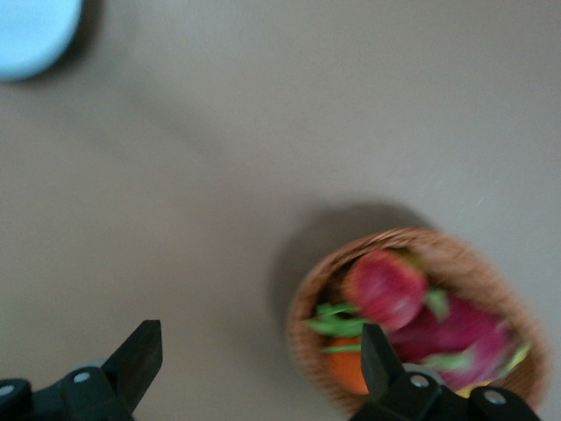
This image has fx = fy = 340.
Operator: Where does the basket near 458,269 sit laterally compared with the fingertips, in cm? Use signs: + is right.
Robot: 20.1
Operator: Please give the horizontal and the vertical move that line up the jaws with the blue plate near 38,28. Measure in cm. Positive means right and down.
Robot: -24.2, -23.6
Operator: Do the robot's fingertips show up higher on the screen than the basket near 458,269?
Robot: no
